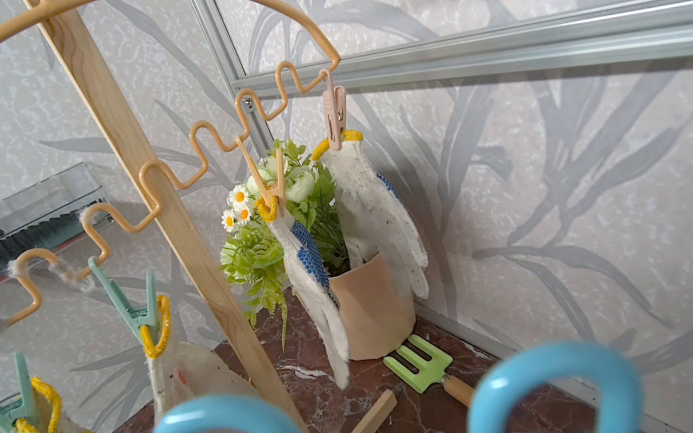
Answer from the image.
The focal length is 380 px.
Operator: What distance separates pixel (369,287) from the camera? (in millimeters) Number only.
Robot: 514
Operator: How much farther away does pixel (16,178) sit than pixel (32,432)? (in millimeters) Number only.
Robot: 354
Operator: For this image, is the camera closer to pixel (565,281) or not, when compared with pixel (107,336)?
Robot: Yes
Operator: Estimate the distance between the camera and pixel (296,192). (in millimeters) Number only.
Robot: 451
Operator: Kindly provide the distance between pixel (16,178) and pixel (369,287). (in millimeters) Number only.
Robot: 562
Operator: How far from pixel (633,123) is pixel (296,192)? (in millimeters) Number only.
Robot: 317
Operator: In this picture, how far from the camera is pixel (633,123)? (in millimeters) Number only.
Robot: 322
